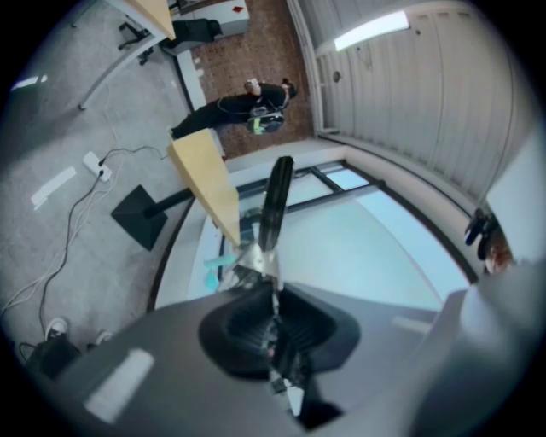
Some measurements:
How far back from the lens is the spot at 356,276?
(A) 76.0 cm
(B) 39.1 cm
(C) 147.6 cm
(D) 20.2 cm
A
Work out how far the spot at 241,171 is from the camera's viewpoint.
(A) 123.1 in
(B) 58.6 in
B
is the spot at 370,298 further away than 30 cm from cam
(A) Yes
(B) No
A
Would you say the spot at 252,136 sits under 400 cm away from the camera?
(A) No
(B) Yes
B
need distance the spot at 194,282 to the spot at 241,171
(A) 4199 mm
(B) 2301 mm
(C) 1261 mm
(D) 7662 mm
C
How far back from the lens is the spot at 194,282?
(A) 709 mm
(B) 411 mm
A
